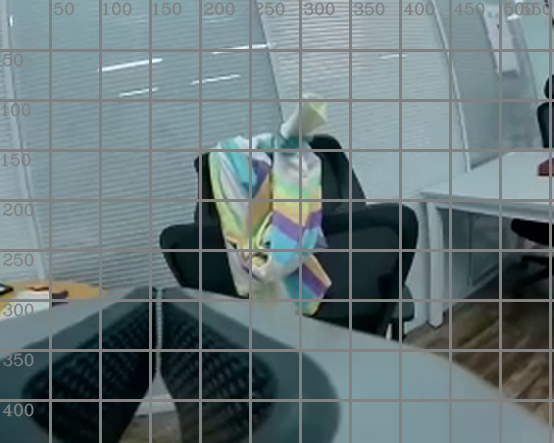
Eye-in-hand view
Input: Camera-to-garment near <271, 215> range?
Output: 462 millimeters
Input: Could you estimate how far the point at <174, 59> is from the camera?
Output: 964 millimeters
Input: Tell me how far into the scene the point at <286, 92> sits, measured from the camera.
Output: 1171 millimeters
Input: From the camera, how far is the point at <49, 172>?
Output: 878 millimeters
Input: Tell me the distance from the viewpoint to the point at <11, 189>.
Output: 829 millimeters
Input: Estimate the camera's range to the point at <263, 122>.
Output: 1163 millimeters
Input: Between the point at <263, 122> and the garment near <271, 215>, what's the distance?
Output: 793 millimeters
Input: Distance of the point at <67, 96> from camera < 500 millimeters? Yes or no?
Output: no
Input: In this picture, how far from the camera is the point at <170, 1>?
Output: 899 millimeters
